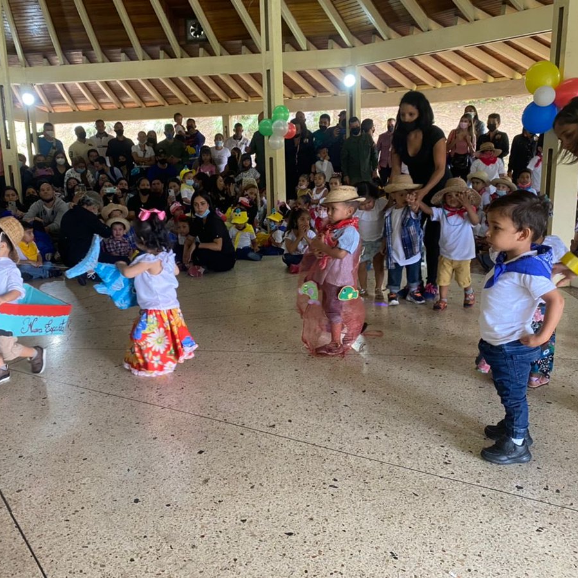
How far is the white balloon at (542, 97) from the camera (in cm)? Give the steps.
Opposite edges: (532, 96), (555, 96)
Actual size ≈ 21.2 cm
Size in the image = 555 - 532 = 23 px
Focal length ≈ 560 px
Depth = focal length × actual size / size in the image = 560 × 21.2 / 23 = 516.2 cm
